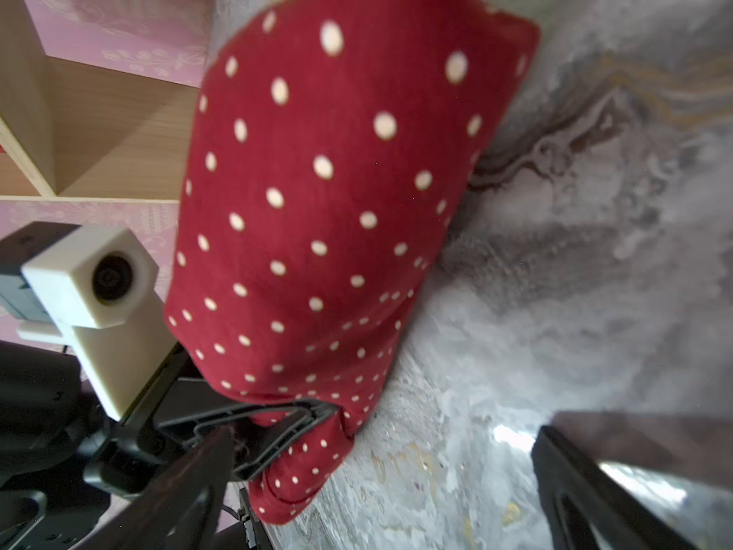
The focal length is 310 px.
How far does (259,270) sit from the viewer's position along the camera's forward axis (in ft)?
0.252

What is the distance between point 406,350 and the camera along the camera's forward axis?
150mm

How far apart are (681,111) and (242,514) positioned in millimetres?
681

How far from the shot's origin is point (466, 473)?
0.125 m

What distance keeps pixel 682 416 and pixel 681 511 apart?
0.022 meters

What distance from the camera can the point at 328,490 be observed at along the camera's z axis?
9.72 inches

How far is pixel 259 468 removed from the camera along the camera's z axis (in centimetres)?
18.3

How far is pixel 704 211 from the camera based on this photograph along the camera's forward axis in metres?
0.062

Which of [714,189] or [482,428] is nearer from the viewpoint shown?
[714,189]

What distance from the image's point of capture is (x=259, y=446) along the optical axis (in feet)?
0.587

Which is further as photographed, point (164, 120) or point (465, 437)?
point (164, 120)

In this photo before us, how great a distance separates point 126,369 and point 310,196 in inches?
6.87

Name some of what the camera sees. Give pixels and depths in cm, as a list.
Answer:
- cloth (319, 214): 6.3 cm

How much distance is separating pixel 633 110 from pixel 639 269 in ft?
0.116

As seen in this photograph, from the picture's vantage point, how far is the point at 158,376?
18.2 cm

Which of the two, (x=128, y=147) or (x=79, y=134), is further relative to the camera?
(x=128, y=147)

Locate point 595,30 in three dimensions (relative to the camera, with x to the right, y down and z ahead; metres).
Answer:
(0.058, -0.058, 0.075)

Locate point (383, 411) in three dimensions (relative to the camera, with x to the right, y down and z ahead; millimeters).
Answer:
(10, 70, 171)
